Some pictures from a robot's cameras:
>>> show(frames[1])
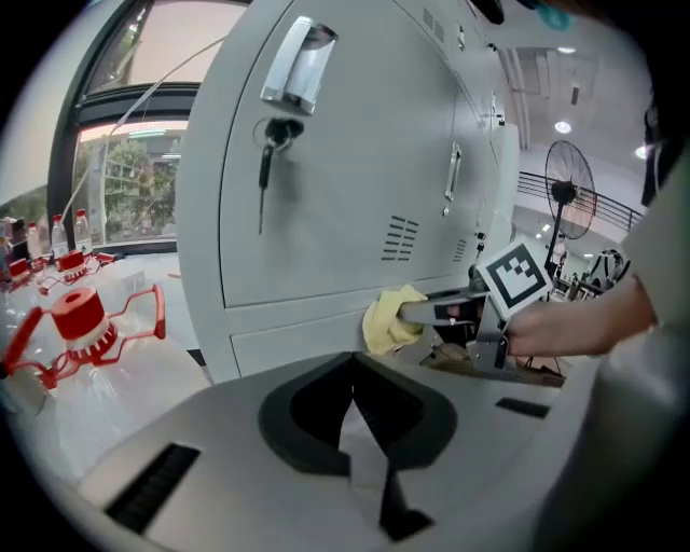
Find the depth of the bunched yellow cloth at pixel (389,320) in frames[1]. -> about 22.8 cm
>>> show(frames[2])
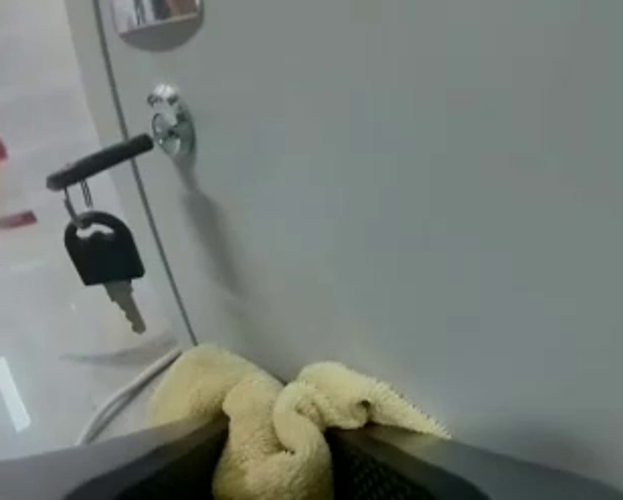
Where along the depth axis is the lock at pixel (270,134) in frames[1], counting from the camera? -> about 7.8 cm
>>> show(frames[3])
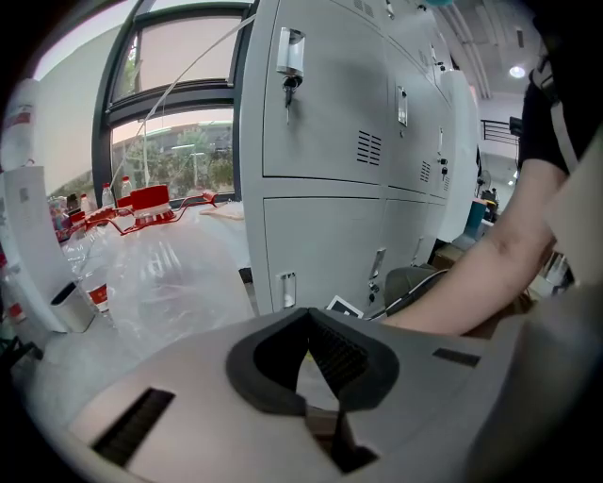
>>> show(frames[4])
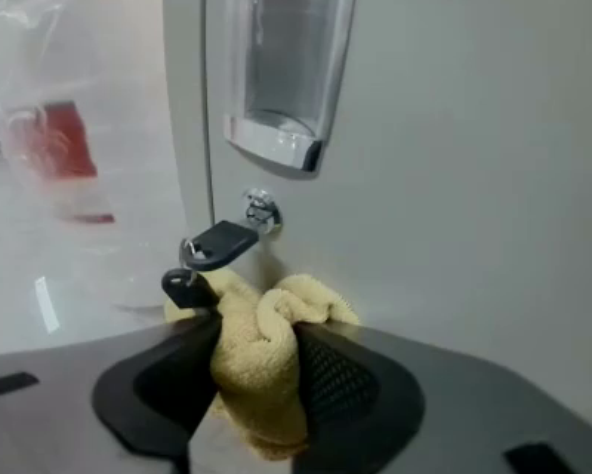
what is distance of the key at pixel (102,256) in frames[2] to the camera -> about 7.9 cm
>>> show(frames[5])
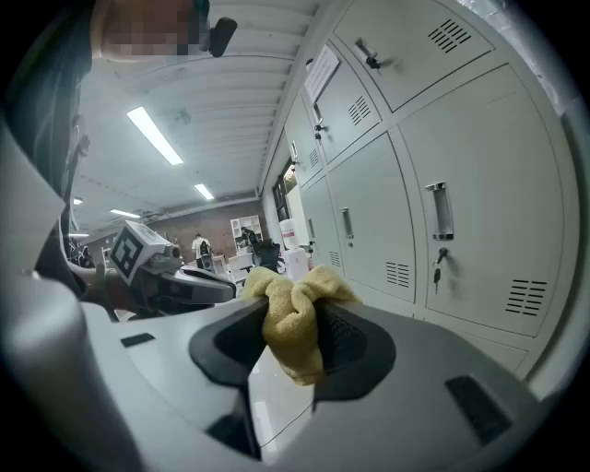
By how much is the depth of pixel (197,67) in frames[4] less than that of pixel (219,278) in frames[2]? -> 4.0 cm
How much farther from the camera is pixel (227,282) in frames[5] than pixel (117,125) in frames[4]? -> 9.4 cm
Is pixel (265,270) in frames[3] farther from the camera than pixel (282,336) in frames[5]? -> yep
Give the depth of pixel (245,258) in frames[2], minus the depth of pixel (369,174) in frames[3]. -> -17.9 cm
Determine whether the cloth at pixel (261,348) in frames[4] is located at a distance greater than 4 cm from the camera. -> yep
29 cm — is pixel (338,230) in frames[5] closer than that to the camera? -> nope
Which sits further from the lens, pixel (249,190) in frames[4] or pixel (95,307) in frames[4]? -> pixel (95,307) in frames[4]
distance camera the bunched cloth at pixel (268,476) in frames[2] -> about 7.1 cm
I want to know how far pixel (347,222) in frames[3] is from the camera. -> about 29.0 cm
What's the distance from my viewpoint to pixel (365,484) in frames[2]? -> about 6.7 cm
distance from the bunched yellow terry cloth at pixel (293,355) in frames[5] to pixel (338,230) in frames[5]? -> about 47.1 cm
